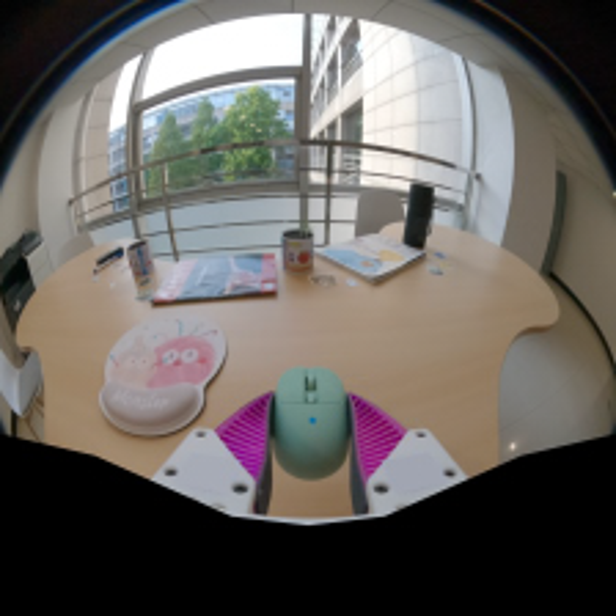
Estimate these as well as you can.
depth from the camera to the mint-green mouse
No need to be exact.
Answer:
Depth: 12 cm.
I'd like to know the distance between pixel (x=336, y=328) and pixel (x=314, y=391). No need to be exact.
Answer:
Straight line: 27 cm.
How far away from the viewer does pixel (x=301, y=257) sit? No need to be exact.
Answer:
The depth is 52 cm.
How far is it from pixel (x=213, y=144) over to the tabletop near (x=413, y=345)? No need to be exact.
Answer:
My estimate is 189 cm.
